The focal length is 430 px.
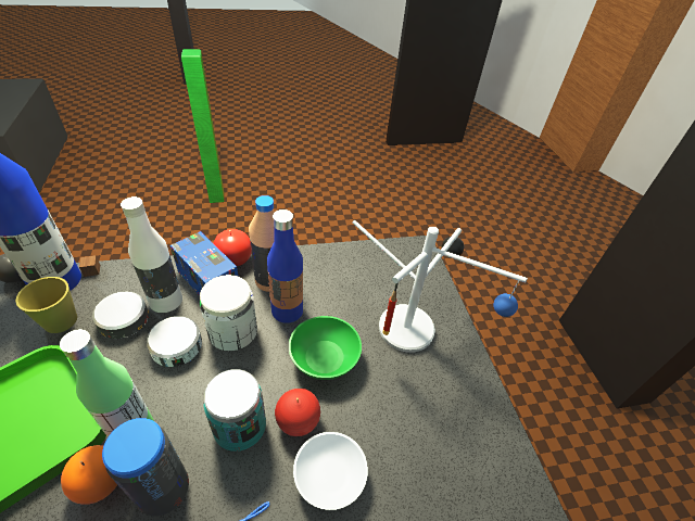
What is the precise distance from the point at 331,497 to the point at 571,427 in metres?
1.134

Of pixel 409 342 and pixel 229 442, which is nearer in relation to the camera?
pixel 229 442

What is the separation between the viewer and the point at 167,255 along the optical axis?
736 mm

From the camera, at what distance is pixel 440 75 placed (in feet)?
7.720

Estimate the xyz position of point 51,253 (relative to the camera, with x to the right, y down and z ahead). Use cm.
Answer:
(-51.8, -1.2, 75.6)

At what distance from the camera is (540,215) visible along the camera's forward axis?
2.216 m

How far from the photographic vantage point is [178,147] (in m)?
2.437

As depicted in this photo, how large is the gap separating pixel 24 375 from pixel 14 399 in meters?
0.043

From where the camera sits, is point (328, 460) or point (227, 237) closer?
point (328, 460)

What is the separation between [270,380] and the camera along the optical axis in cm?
71.8

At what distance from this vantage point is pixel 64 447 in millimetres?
618

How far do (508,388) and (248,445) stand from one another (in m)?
1.133

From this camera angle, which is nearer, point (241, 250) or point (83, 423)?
point (83, 423)

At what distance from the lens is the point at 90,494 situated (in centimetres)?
54.0

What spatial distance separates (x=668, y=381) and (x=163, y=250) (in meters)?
1.533

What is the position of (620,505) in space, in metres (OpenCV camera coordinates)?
(0.791, 0.709, 1.252)

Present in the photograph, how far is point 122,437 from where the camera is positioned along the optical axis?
48.9 centimetres

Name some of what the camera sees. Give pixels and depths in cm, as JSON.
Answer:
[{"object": "jar", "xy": [235, 409], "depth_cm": 57.0}, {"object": "bowl", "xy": [330, 470], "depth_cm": 62.0}, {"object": "can", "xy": [174, 341], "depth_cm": 71.8}]
